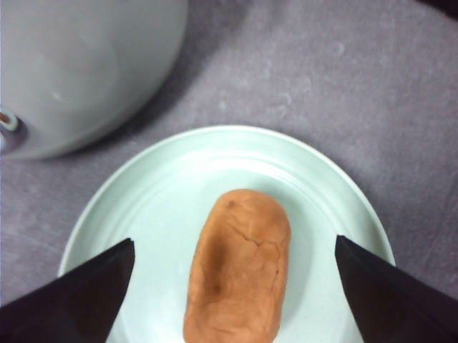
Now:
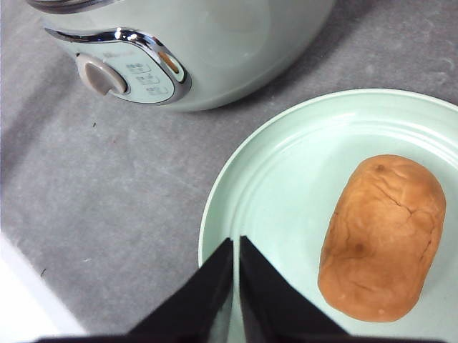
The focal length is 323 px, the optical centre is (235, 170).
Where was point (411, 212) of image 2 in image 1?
[259, 245]
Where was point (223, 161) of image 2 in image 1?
[83, 210]
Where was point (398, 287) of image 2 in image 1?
[254, 323]
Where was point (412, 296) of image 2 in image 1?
[269, 329]
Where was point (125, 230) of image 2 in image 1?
out of view
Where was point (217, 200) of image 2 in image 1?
[74, 259]
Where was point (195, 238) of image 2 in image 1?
hidden
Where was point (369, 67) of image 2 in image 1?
[222, 103]
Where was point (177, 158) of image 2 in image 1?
[27, 214]
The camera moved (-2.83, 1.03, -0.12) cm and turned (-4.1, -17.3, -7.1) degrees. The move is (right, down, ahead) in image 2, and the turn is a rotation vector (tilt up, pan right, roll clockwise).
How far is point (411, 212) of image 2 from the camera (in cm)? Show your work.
Same point in image 1: (259, 245)
Lens distortion: small
Without the rotation = (259, 245) rotated by (4.1, 17.3, 7.1) degrees = (352, 234)
Parallax in x = 352 − 411 = -59 px
Pixels from centre = 352 − 235 = 117 px
Depth = (focal length × move right − pixels from centre × move ahead) ÷ parallax = (323 × (-2.83) − 117 × (-0.12)) ÷ (-59) = (-914.09 − (-14.04)) ÷ (-59) = -900.05 ÷ (-59) = 15.3 cm
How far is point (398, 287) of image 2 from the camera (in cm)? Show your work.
Same point in image 1: (254, 323)
Lens distortion: small
Without the rotation = (254, 323) rotated by (4.1, 17.3, 7.1) degrees = (335, 310)
Parallax in x = 335 − 398 = -63 px
Pixels from centre = 335 − 235 = 100 px
Depth = (focal length × move right − pixels from centre × move ahead) ÷ parallax = (323 × (-2.83) − 100 × (-0.12)) ÷ (-63) = (-914.09 − (-12)) ÷ (-63) = -902.09 ÷ (-63) = 14.3 cm
